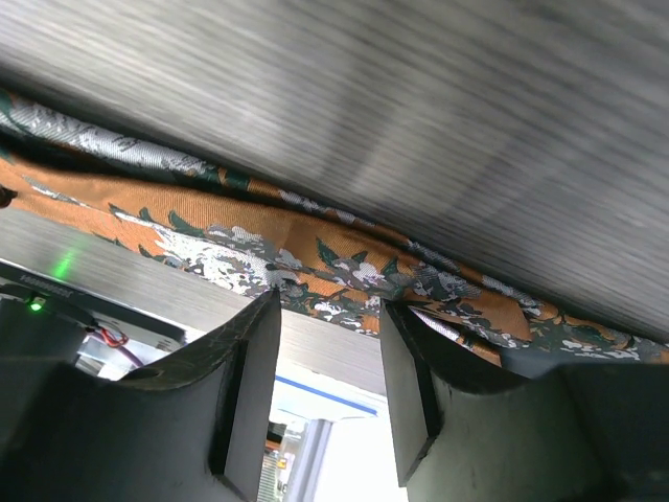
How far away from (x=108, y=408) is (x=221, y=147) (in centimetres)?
7.0

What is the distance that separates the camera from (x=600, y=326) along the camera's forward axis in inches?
4.84

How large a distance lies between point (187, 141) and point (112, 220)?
0.181 ft

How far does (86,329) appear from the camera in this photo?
32.4 cm

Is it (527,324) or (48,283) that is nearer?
(527,324)

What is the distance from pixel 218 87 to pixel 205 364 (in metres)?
0.055

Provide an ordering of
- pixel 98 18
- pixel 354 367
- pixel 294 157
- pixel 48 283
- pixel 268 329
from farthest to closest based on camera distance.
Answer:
1. pixel 48 283
2. pixel 354 367
3. pixel 268 329
4. pixel 294 157
5. pixel 98 18

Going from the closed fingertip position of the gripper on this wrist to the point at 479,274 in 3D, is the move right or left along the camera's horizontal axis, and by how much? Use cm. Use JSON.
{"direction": "right", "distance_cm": 4.3}

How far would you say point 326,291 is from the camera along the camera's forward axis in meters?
0.137

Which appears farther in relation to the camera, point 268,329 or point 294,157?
point 268,329

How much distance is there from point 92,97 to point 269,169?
0.044 metres

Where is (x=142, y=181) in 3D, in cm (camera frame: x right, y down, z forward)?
(-5.4, -1.9, 11.3)

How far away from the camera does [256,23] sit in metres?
0.067

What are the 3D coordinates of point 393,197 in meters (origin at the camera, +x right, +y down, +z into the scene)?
(0.014, -0.013, 0.098)

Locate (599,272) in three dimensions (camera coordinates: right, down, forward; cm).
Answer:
(6.7, 0.6, 10.3)

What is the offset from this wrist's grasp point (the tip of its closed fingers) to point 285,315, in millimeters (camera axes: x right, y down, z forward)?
(-22, 14, 56)

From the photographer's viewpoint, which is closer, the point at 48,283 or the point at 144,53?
the point at 144,53

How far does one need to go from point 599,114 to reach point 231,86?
0.216 feet

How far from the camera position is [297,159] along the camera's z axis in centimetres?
9.5

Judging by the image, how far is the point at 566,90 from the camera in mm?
63

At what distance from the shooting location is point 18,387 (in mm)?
33

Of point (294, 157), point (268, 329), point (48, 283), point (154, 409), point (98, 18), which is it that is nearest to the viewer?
point (154, 409)

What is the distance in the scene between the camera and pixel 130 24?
74 millimetres

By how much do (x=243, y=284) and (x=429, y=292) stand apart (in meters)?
0.073

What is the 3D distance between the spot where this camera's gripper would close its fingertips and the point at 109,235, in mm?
86

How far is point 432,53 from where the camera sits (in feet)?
0.210

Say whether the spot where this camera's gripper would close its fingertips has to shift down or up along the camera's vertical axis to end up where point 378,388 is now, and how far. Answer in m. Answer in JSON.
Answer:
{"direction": "down", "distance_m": 0.084}
